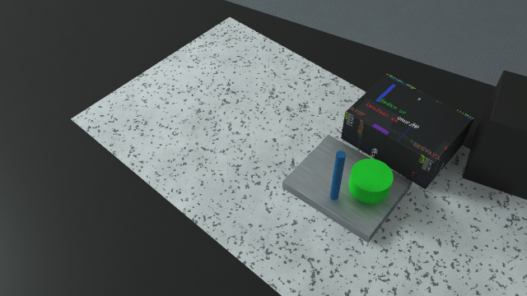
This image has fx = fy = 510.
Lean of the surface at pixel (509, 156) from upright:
0 deg
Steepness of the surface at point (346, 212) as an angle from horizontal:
0 deg
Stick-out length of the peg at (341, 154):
6.3 cm
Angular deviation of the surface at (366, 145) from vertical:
0 deg
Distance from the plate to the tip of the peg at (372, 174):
1.9 cm
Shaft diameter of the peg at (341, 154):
0.8 cm
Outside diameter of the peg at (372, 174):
3.9 cm
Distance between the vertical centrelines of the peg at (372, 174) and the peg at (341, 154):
3.7 cm
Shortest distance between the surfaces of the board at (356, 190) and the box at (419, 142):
0.8 cm
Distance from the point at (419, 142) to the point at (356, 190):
7.7 cm
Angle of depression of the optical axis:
50 deg
